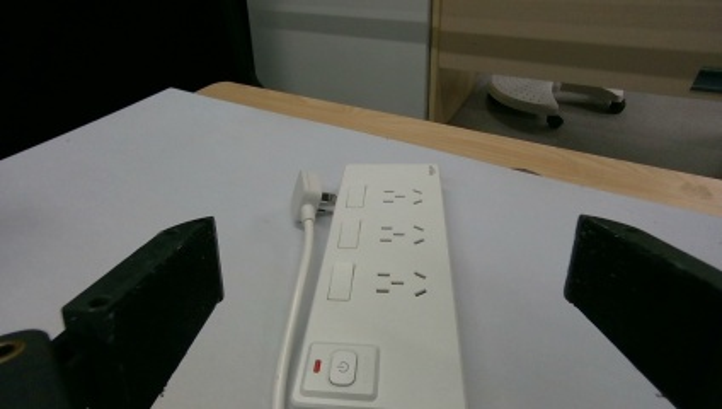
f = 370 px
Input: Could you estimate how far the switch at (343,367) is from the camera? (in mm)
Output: 189
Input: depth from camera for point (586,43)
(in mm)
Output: 1180
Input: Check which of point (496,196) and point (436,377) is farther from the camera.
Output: point (496,196)
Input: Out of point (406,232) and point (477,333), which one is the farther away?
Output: point (406,232)
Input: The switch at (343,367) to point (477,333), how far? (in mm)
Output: 90
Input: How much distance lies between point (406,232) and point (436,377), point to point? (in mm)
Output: 106
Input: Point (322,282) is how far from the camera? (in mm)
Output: 236
